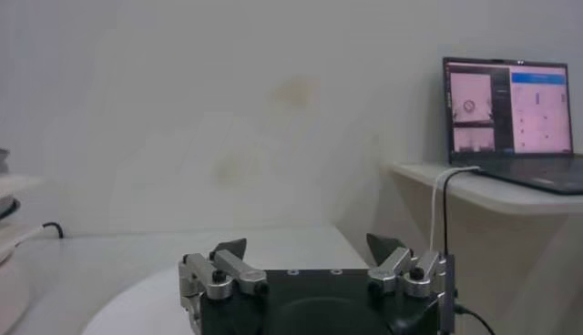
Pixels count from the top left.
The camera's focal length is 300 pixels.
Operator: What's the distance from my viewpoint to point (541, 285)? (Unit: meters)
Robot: 0.859 m.
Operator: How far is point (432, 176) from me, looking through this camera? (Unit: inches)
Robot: 23.7 in.
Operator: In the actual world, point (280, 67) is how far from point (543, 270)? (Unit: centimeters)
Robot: 92.5 cm.
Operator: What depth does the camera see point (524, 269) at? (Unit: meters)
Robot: 0.840 m.
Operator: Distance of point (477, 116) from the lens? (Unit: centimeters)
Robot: 71.0 cm.
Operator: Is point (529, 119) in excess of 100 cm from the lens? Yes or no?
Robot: No.
